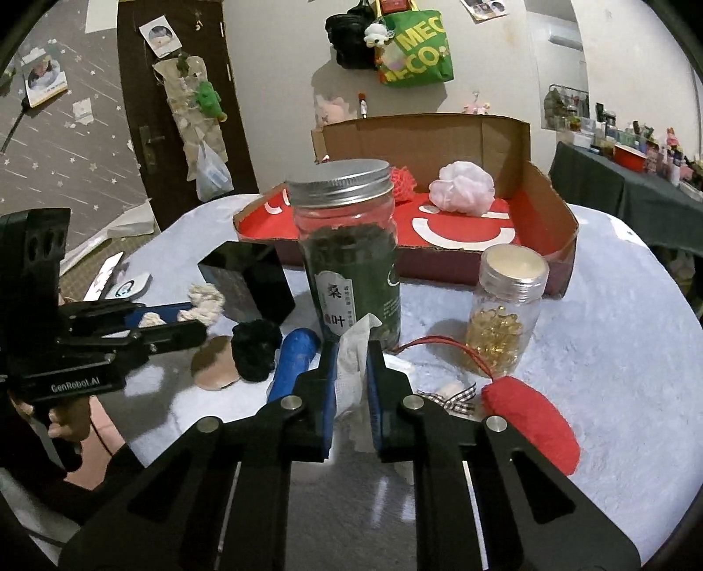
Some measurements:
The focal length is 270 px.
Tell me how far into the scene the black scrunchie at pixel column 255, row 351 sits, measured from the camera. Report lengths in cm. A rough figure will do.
18
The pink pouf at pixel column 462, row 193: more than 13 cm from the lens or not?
Yes
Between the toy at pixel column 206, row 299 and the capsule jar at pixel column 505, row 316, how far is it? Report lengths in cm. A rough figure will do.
18
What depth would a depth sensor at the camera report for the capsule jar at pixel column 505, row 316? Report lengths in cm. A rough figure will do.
13
